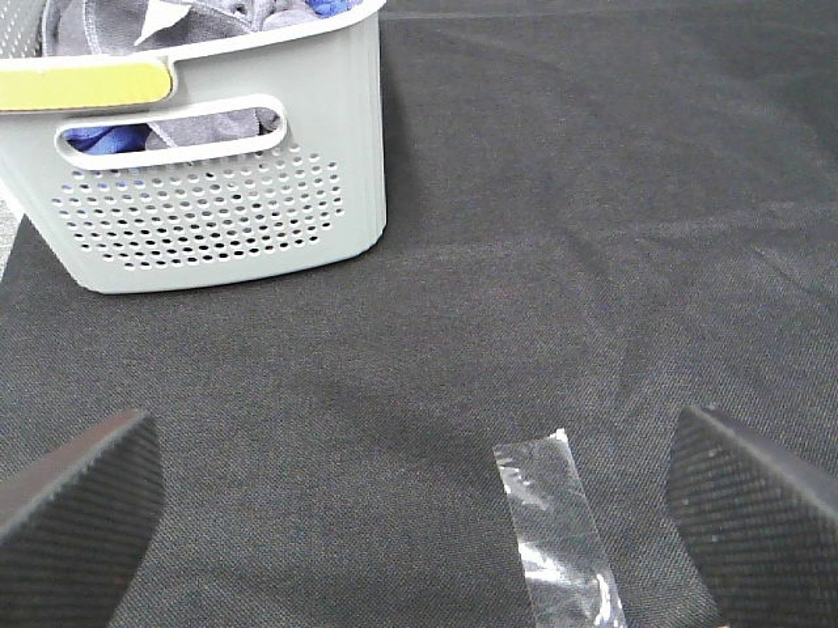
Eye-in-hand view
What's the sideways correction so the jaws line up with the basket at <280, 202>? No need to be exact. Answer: 82 millimetres to the left.
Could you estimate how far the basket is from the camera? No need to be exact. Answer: About 410 millimetres.
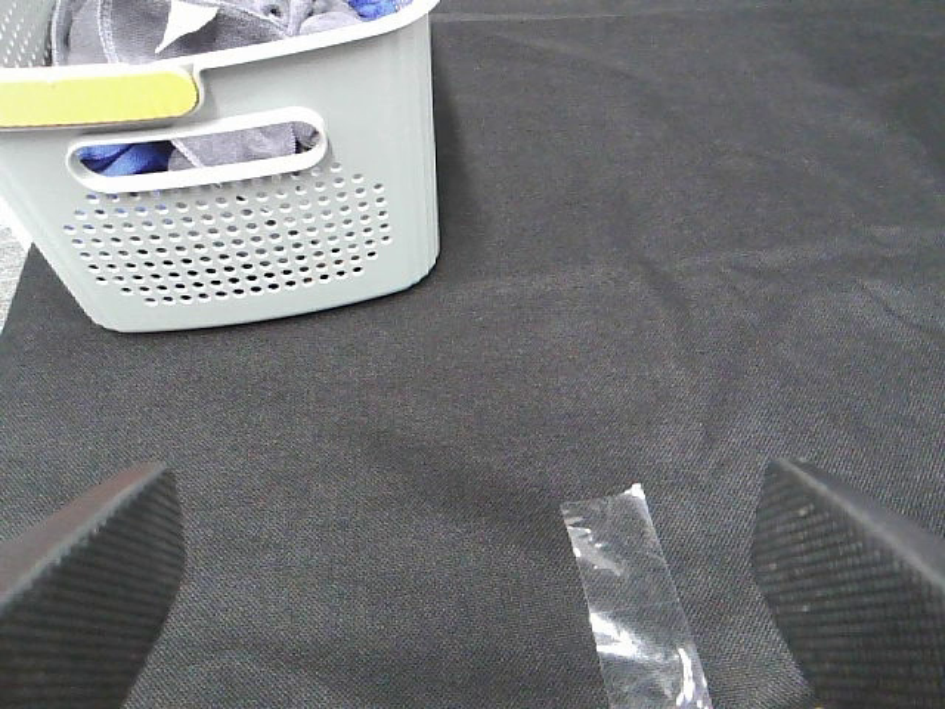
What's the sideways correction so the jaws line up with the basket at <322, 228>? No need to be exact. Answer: 79 millimetres to the left.
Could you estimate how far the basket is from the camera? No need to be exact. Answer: About 411 millimetres.
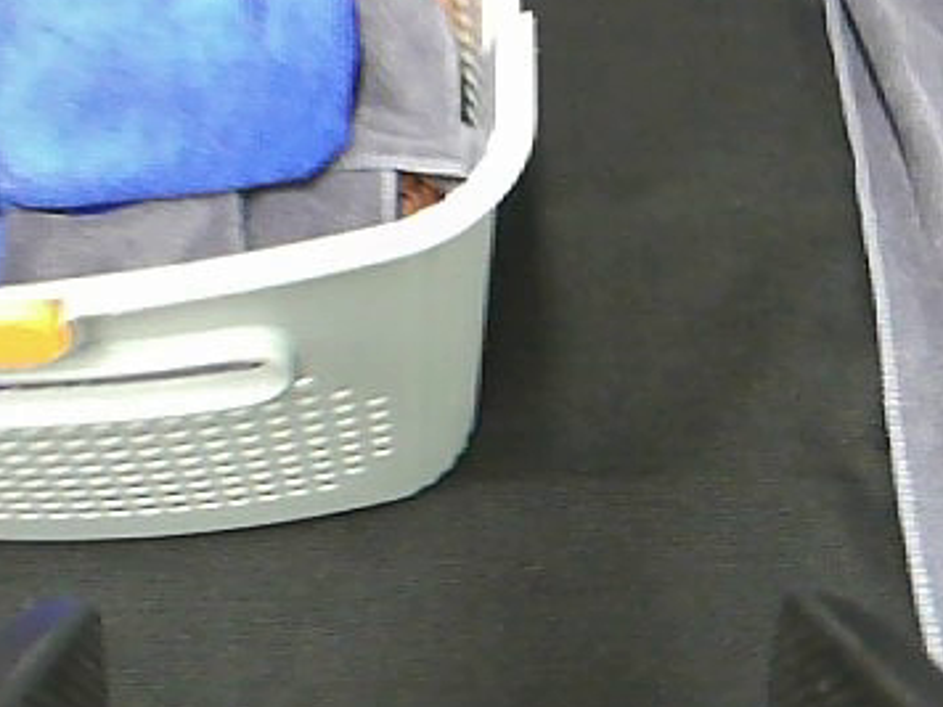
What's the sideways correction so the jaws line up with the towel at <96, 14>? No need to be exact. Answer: 116 millimetres to the left.
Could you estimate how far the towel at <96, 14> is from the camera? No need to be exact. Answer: About 470 millimetres.
